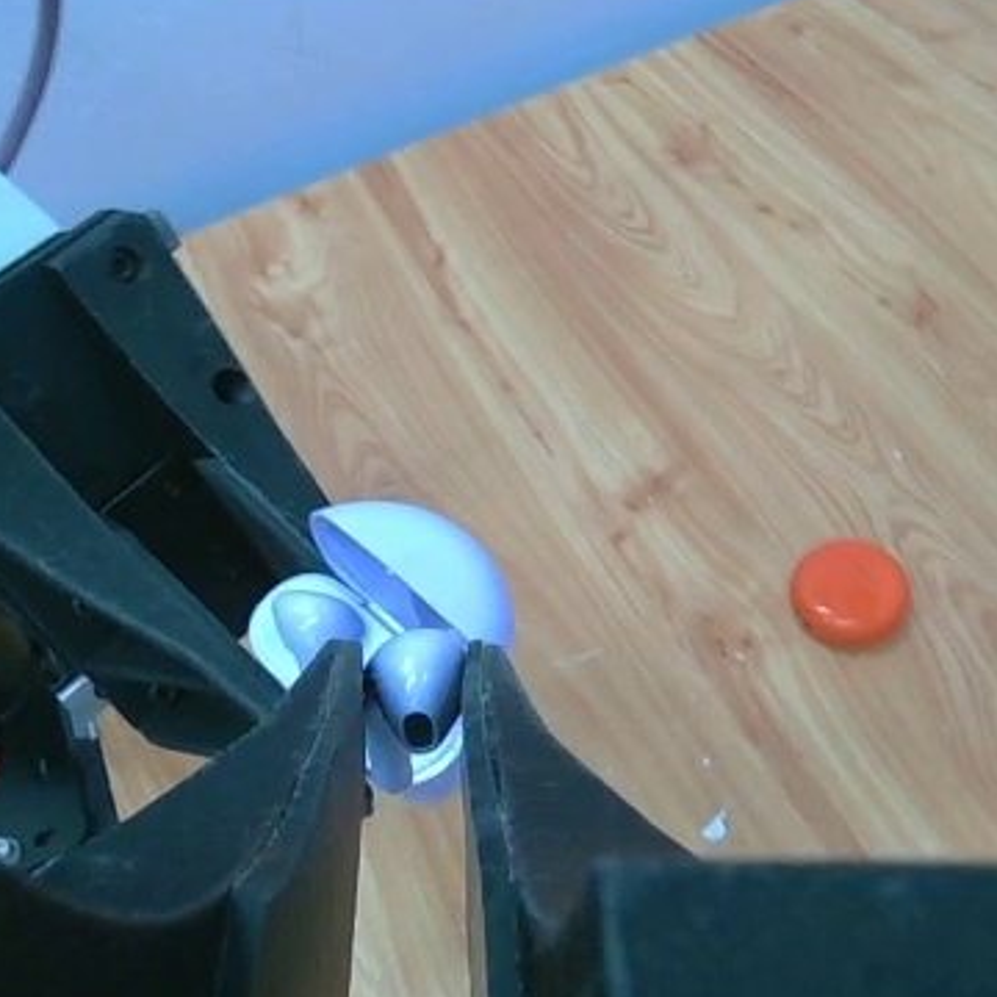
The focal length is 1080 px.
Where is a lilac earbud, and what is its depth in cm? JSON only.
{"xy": [314, 618], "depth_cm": 18.9}
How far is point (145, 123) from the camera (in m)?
0.66
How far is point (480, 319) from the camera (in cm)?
60.8
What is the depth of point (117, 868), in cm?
7.4
